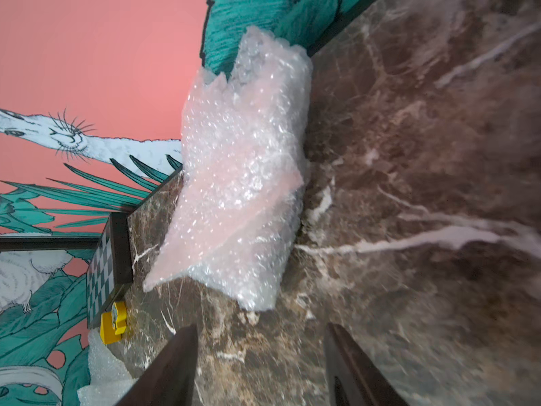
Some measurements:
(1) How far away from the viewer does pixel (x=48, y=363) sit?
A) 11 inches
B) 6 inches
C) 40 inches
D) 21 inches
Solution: D)
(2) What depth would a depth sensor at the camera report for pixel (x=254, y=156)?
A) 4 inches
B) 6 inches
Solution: B)
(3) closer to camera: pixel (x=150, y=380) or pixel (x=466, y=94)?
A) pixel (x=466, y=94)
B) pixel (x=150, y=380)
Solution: B)
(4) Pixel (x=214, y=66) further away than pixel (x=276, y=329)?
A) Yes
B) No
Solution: A)
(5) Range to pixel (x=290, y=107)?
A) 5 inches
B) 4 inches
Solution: A)
